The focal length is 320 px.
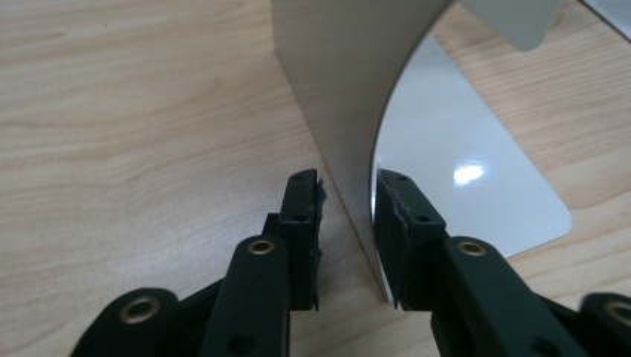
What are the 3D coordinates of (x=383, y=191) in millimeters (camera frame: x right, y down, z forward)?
(19, 3, 92)

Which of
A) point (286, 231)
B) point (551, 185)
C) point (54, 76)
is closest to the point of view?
point (286, 231)

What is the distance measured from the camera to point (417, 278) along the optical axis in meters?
0.075

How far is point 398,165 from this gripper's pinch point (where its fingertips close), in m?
0.037

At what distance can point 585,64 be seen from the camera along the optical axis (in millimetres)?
175

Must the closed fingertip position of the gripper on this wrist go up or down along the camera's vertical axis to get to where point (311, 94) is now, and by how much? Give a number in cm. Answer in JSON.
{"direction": "up", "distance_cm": 4.0}

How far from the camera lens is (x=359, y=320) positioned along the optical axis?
106mm

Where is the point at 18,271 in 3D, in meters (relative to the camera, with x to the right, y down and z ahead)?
(-0.102, 0.032, 0.110)

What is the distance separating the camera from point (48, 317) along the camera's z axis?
10.3 centimetres

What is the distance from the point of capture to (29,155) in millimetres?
133

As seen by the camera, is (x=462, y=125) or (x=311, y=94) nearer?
(x=311, y=94)

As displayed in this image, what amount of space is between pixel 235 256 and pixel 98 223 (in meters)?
0.083

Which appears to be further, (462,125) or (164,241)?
(462,125)

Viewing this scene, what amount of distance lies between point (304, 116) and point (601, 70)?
0.538 feet

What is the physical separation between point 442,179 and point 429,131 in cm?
2.5

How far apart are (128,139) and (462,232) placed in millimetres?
143

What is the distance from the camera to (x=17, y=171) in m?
0.129

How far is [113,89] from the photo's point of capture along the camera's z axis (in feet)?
0.503

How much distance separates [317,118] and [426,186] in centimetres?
5.3

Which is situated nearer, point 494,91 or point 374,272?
point 374,272

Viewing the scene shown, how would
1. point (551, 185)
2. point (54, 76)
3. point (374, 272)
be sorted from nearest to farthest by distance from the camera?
point (374, 272), point (551, 185), point (54, 76)

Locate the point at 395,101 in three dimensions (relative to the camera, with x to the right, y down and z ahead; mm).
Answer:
(38, -37, 156)

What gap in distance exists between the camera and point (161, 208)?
124mm

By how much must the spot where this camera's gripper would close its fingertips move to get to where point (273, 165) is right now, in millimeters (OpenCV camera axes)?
(-27, -13, 22)

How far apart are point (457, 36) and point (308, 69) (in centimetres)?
11.9

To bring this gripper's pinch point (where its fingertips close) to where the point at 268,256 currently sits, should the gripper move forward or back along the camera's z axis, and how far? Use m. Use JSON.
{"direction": "back", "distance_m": 0.046}

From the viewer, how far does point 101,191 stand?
127 mm
